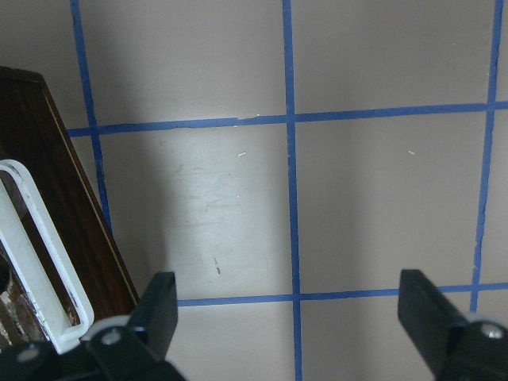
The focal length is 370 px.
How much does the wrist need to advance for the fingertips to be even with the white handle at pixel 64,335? 138 millimeters more.
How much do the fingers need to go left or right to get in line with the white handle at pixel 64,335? Best guess: 185 millimeters left.
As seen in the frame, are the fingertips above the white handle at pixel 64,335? Yes.
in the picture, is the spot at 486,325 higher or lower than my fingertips The spot at 486,325 is lower in the picture.
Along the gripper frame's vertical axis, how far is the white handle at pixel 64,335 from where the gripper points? Approximately 121 millimeters down.
